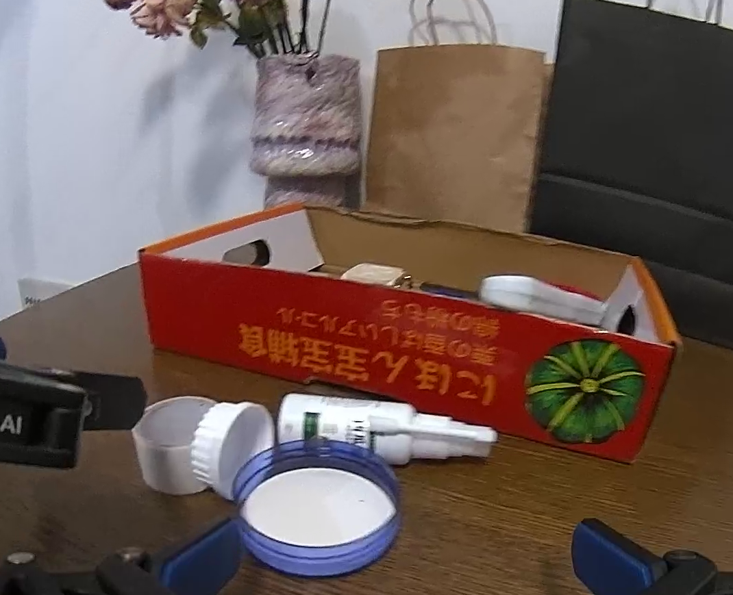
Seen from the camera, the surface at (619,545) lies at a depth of 0.098 m.
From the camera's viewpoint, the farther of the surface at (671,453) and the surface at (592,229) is the surface at (592,229).
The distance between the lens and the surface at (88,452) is 0.225 m.
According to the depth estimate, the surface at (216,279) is 0.296 m from the camera.
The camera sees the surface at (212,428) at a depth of 0.191 m.
